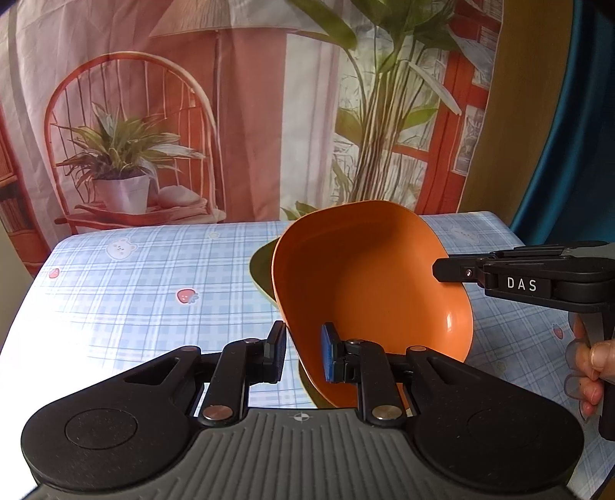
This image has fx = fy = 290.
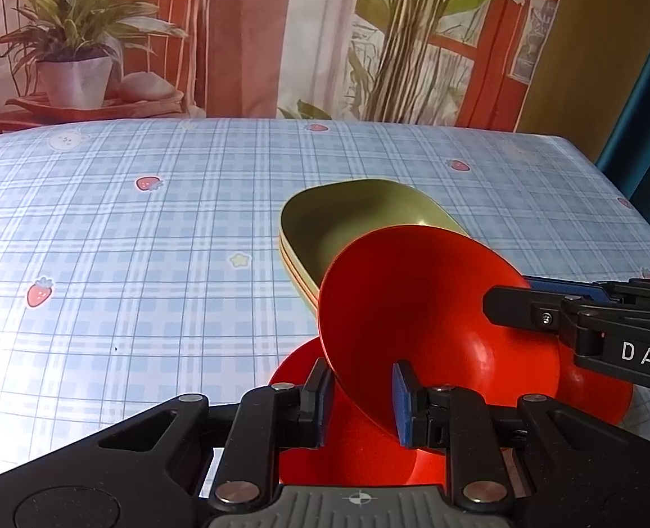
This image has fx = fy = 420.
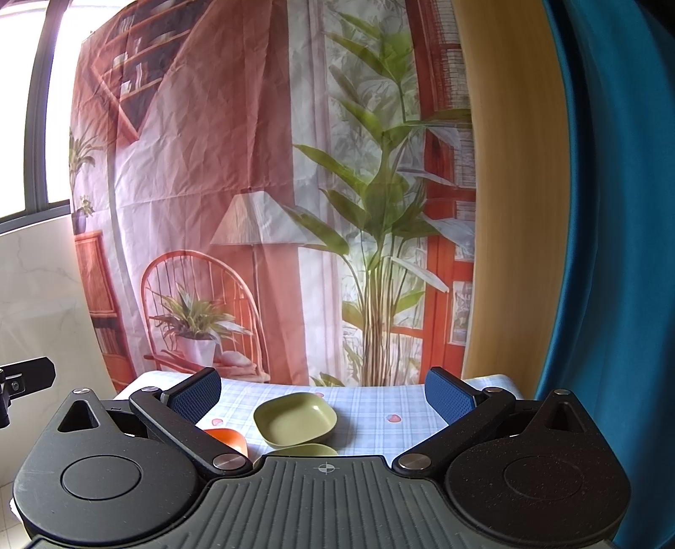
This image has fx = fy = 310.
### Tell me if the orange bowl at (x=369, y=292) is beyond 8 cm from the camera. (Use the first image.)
Yes

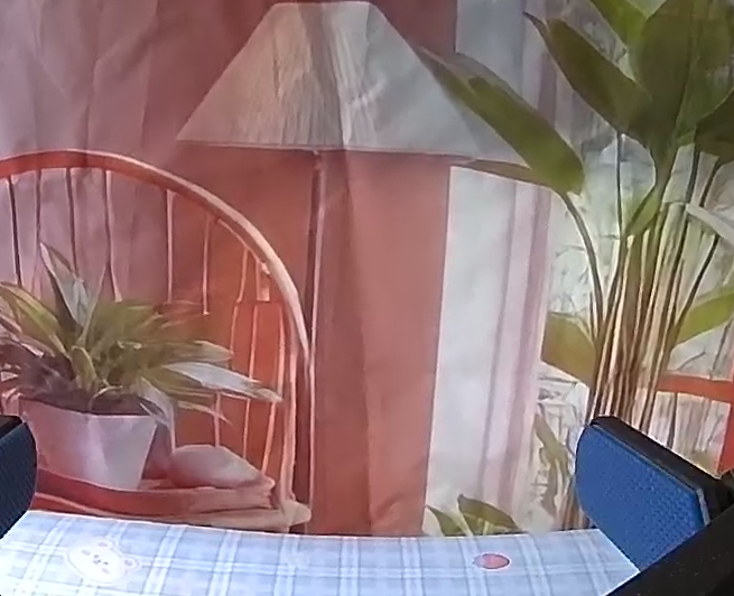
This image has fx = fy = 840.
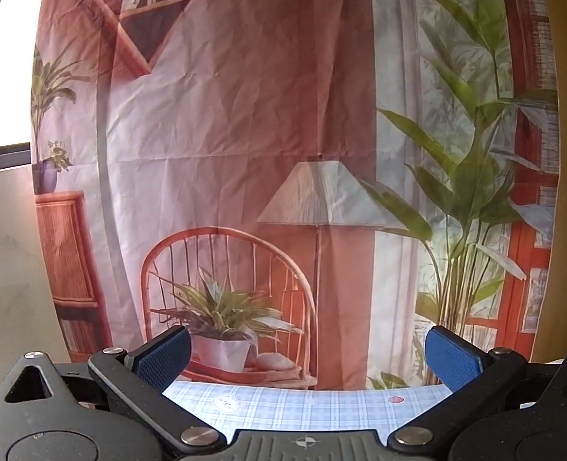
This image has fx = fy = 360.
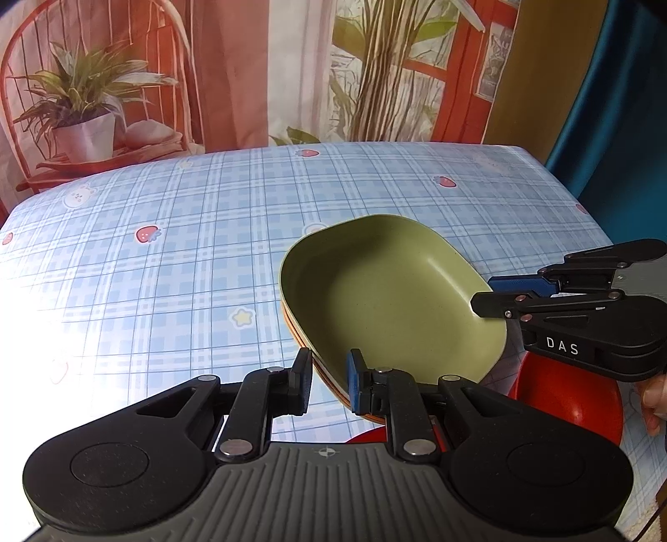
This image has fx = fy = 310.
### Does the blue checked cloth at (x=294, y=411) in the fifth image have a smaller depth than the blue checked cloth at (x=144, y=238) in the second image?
No

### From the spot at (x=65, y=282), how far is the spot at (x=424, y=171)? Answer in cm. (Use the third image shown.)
132.0

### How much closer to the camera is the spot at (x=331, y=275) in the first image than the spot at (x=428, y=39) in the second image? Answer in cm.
29.1

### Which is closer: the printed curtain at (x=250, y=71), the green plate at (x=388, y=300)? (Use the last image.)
green plate

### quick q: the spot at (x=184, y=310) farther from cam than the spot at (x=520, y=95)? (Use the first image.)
No

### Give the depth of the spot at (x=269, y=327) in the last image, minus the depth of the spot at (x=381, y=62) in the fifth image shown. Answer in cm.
-36.9

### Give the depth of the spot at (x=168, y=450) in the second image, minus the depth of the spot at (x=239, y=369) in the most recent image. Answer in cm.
-12.1

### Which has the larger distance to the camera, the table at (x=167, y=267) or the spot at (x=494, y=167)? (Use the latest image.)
spot at (x=494, y=167)

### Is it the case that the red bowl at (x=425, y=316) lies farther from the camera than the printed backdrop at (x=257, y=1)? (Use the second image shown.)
No

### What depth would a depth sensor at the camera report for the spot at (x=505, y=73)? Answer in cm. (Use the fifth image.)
53.3

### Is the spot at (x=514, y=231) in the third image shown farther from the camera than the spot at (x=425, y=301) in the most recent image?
Yes

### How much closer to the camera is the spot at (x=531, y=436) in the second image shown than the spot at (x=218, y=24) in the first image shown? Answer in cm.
23.1

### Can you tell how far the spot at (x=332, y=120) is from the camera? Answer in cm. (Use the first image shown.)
42.8

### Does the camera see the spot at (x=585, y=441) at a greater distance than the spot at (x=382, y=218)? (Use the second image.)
No

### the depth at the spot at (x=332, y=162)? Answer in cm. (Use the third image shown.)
63.3

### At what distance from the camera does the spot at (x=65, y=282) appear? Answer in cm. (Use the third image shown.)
96.3

